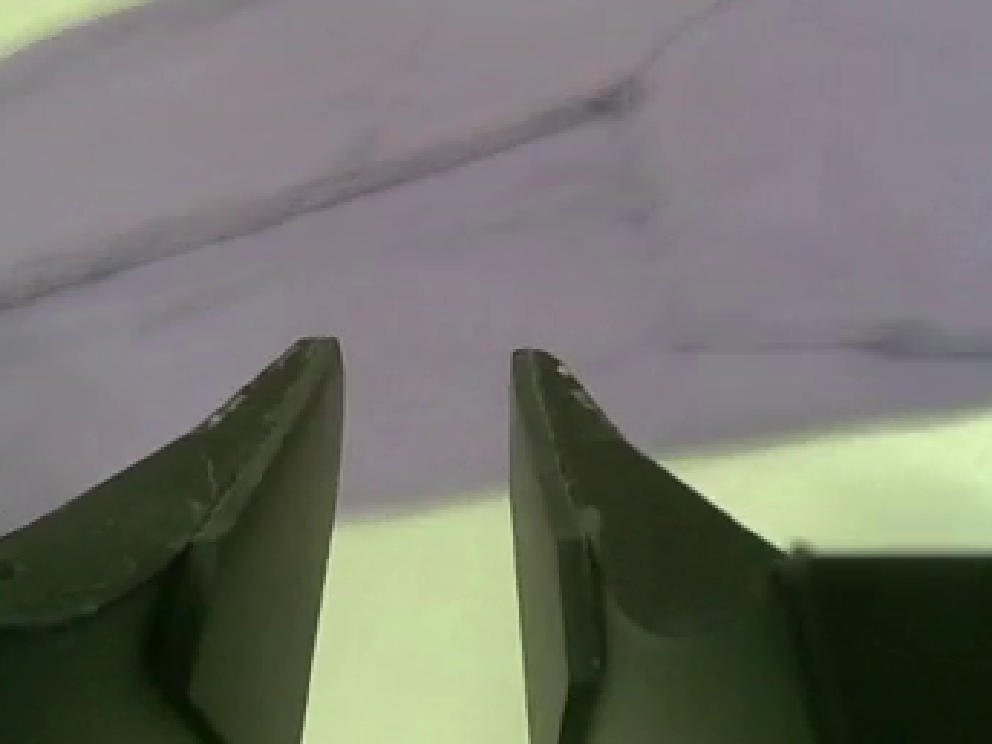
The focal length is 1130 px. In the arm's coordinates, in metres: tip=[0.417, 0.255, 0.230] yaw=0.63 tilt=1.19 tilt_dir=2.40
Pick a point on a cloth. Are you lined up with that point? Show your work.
Cloth: pixel (918, 62)
Where the gripper would land if lowered straight down: (770, 478)
Error right in the image: about 0.053 m
Error up in the image: about 0.122 m
Image right, in the arm's axes = (cos(yaw), sin(yaw)) = (cos(0.63), sin(0.63)) = (0.808, 0.589)
Image up, in the arm's axes = (-sin(yaw), cos(yaw)) = (-0.589, 0.808)
Move = error right * image right + error up * image up = 0.053 * (0.808, 0.589) + 0.122 * (-0.589, 0.808) = (-0.029, 0.130) m
Goal = tip + move = (0.417, 0.255) + (-0.029, 0.130) = (0.388, 0.385) m
Length of the move = sqrt((-0.029)^2 + 0.130^2) = 0.133 m
Lined up (within 0.02 m)? 0.133 >= 0.02, so no
